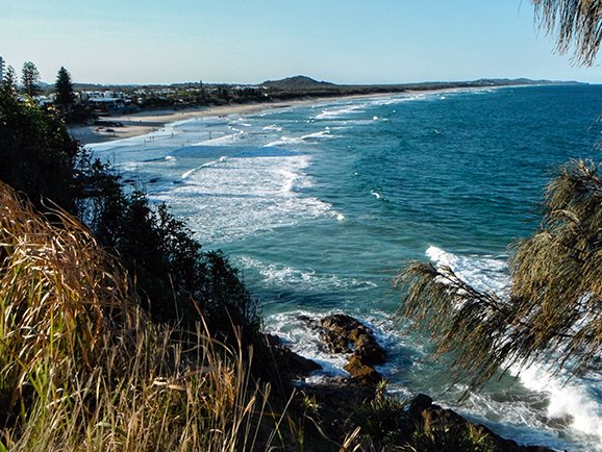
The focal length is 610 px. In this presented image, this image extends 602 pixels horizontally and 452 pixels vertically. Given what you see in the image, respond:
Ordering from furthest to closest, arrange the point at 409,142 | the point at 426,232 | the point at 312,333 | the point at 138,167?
the point at 409,142 > the point at 138,167 > the point at 426,232 > the point at 312,333

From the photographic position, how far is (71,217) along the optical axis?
143 inches

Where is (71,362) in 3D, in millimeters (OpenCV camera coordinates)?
(-1026, 614, 2786)

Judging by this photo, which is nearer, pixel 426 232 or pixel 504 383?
pixel 504 383

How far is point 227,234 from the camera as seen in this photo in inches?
864

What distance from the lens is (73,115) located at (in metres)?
61.3

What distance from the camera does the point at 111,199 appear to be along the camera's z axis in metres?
12.0

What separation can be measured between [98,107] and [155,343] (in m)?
82.7

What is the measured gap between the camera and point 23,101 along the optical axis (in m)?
16.2

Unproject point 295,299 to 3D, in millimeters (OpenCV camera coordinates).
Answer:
(-142, 1874, 15644)

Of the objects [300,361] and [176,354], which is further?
[300,361]

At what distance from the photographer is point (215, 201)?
2811 centimetres

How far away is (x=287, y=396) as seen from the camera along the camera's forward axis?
6.09 metres

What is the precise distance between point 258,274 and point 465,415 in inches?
339

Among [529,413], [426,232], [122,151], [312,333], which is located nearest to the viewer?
[529,413]

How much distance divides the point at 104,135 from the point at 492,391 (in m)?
49.1

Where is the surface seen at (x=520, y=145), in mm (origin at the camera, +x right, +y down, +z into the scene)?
(18561, -6837, 51357)

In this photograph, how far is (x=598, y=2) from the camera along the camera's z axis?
443cm

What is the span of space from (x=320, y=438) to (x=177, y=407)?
2.23 m

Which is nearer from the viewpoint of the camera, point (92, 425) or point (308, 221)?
point (92, 425)

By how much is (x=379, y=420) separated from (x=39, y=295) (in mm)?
3977

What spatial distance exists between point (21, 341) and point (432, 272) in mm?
3103

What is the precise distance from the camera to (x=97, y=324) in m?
2.90
